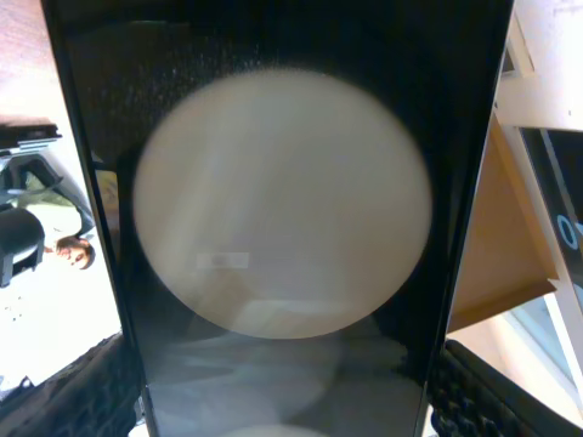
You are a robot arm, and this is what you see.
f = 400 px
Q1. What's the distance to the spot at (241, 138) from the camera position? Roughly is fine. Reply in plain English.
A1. The camera's distance to the spot at (241, 138) comes out to 71 mm.

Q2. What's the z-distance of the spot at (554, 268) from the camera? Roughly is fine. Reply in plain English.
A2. From where the picture was taken, the spot at (554, 268) is about 972 mm away.

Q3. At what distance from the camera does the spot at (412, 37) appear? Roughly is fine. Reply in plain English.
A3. The distance between the lens and the spot at (412, 37) is 64 mm.

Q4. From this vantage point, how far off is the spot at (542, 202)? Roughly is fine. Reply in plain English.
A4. Looking through the camera, the spot at (542, 202) is about 952 mm away.

